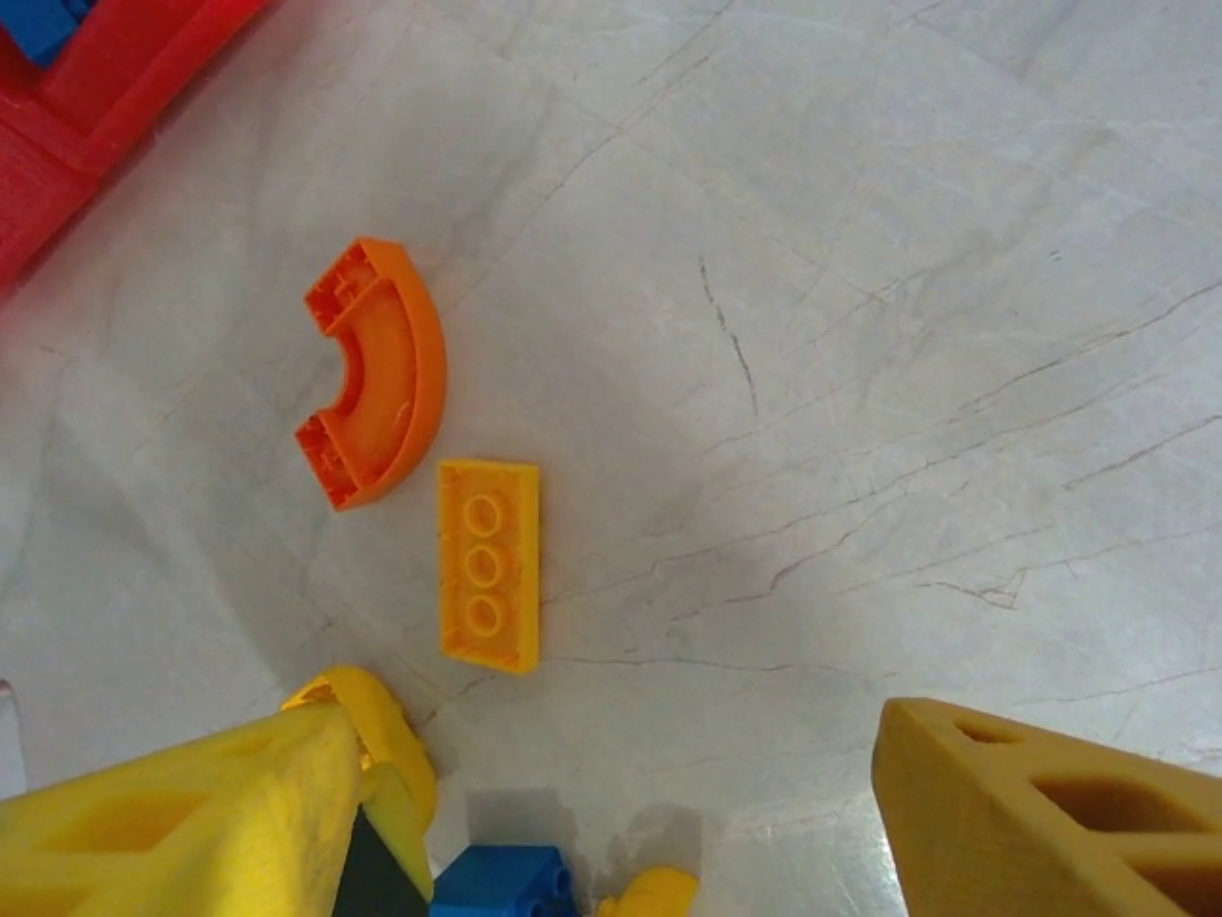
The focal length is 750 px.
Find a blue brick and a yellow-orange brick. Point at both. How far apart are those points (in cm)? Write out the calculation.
Blue brick: at (501, 885), depth ~ 23.4 cm
Yellow-orange brick: at (489, 564), depth ~ 23.6 cm
Difference across the image ~ 10.1 cm
Depth difference = 23.6 - 23.4 = 0.2 cm
Straight-line distance = sqrt(difference across the image**2 + depth difference**2) = sqrt(10.1**2 + 0.2**2) = 10.1 cm
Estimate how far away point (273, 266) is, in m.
0.272
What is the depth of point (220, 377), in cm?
29.3
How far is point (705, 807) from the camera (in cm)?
22.2
